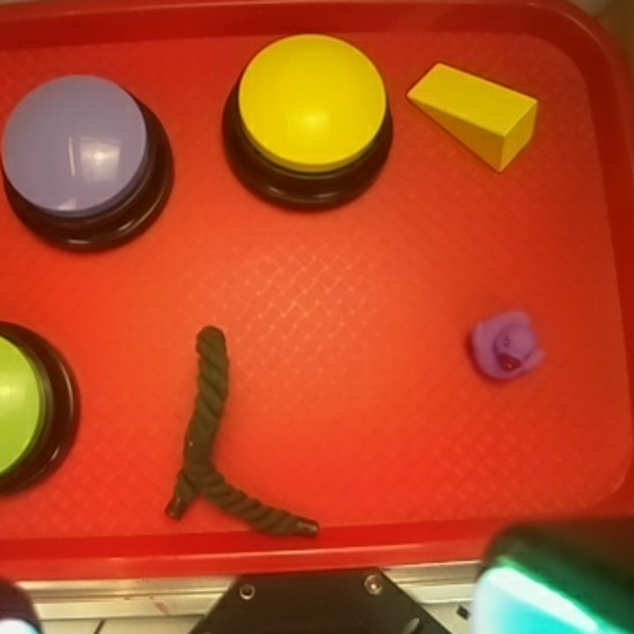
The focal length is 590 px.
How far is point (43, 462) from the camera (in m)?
0.298
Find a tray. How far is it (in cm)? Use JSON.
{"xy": [352, 523], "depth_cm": 31.3}
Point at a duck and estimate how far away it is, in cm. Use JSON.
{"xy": [508, 347], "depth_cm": 31.1}
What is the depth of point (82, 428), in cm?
31.6
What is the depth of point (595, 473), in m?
0.319
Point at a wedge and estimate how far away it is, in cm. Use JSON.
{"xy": [476, 112], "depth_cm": 32.0}
